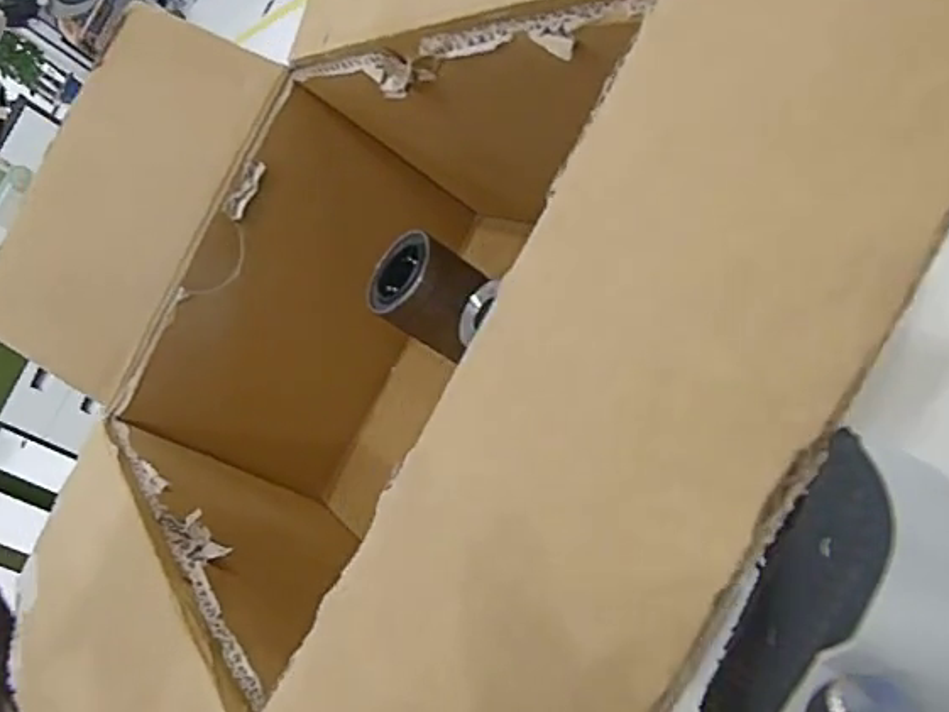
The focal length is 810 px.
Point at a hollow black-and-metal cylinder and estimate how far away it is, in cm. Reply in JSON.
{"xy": [425, 286], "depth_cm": 42.0}
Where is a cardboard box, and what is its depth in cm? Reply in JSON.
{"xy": [508, 75], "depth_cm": 30.1}
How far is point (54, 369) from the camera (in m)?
0.484
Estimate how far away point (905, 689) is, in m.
0.074
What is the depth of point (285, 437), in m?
0.521
